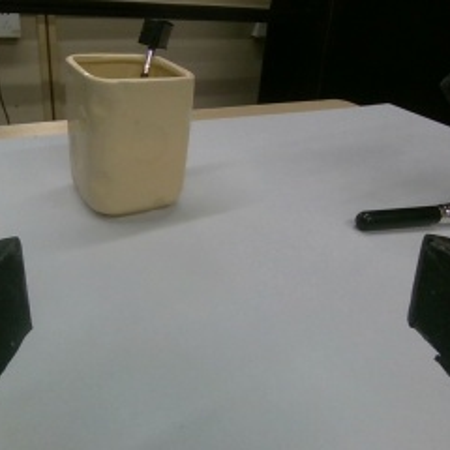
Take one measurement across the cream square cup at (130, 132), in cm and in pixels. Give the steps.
Physical size: about 13.2 cm
Edge pixels: (130, 55), (130, 212)
Apparent size = 212 - 55 = 157 px
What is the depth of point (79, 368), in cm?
20.7
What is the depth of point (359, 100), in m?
1.40
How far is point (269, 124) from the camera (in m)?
0.56
